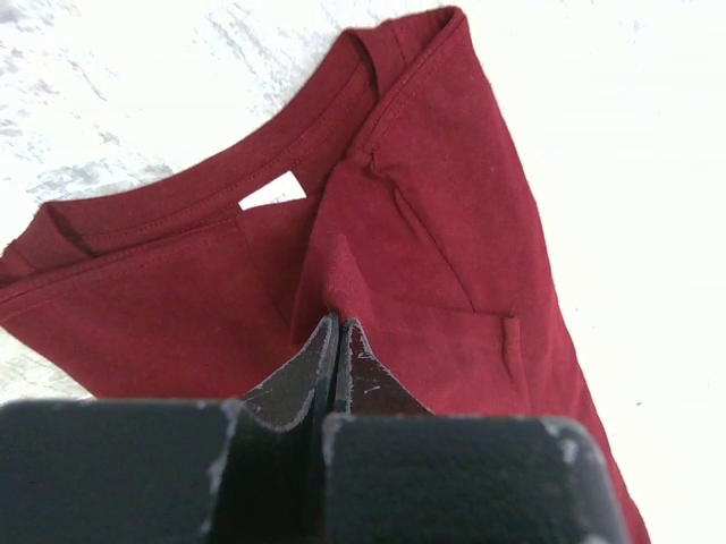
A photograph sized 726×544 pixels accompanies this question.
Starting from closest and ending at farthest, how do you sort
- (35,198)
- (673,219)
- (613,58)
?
(35,198) < (613,58) < (673,219)

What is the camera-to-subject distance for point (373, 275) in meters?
0.24

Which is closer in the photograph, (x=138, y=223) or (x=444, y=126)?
(x=138, y=223)

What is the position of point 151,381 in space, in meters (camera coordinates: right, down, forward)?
(-0.097, 0.049, 0.204)

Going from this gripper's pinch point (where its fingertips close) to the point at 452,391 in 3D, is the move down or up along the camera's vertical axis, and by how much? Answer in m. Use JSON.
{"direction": "down", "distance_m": 0.052}

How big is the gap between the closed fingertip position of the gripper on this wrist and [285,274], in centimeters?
8.3

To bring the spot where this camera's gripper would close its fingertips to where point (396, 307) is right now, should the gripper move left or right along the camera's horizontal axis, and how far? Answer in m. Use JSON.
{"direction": "right", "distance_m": 0.026}

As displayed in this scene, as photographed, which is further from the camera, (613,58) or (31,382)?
(613,58)

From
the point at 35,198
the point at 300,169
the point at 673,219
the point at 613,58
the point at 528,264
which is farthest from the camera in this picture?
the point at 673,219

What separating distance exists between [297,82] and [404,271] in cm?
11.2

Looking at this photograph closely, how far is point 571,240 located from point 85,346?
303mm

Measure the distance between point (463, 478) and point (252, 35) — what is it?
22.1 cm

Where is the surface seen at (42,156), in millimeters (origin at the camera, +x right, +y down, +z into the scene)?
(-133, -49, 182)

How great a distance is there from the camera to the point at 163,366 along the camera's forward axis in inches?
8.06

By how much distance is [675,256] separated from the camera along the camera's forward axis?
1.220ft

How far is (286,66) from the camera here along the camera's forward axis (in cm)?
21.3

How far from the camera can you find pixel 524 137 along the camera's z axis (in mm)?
280

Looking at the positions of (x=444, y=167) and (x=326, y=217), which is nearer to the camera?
(x=326, y=217)

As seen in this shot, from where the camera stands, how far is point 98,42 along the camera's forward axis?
0.595ft

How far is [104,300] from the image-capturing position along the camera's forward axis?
0.632ft

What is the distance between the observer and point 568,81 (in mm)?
284

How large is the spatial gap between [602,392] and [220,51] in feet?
1.24

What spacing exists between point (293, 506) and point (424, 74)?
221 mm

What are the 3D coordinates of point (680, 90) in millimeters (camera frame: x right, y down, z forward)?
(238, -138, 328)

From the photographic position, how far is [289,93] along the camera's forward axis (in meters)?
0.22

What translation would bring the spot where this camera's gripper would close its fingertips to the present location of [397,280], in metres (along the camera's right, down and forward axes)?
(0.026, -0.015, 0.098)

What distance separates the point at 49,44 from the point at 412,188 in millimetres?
171
